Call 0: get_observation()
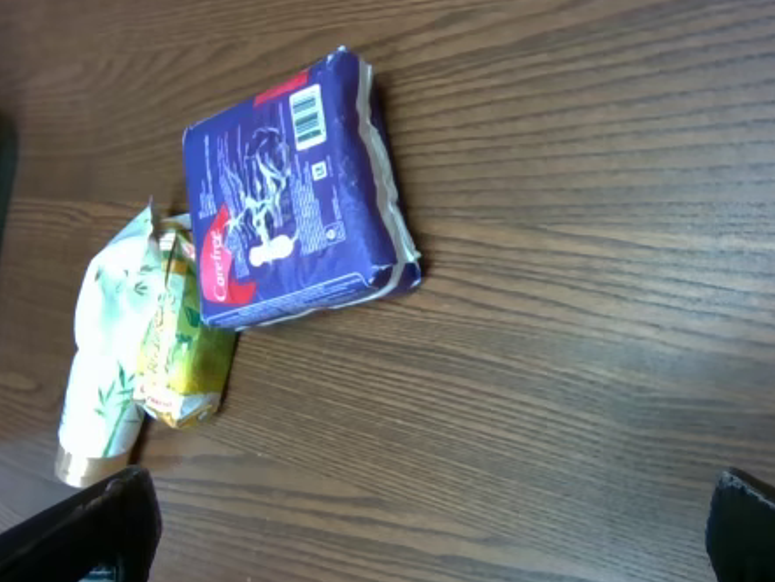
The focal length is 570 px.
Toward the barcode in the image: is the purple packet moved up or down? up
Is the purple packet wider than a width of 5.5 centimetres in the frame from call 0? yep
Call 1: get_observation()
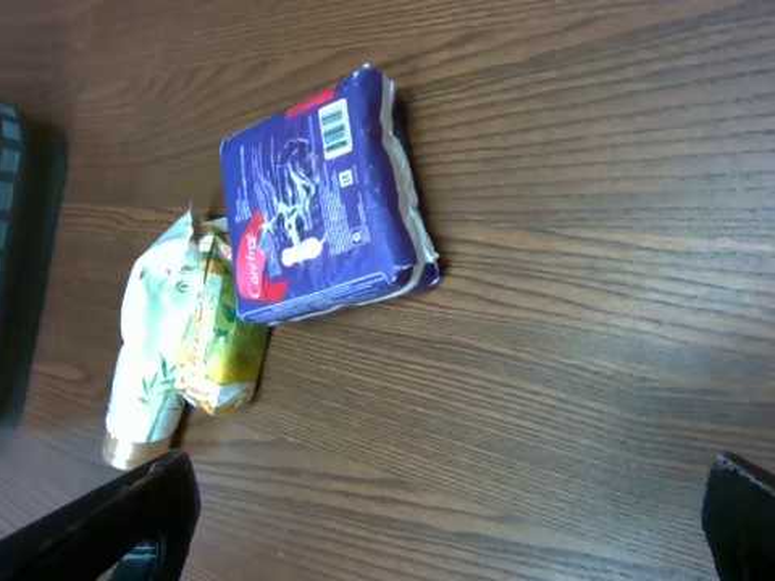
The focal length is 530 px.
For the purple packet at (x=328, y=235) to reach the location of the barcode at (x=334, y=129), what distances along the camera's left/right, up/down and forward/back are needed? right by 0.3 centimetres, up by 6.0 centimetres, forward by 0.2 centimetres
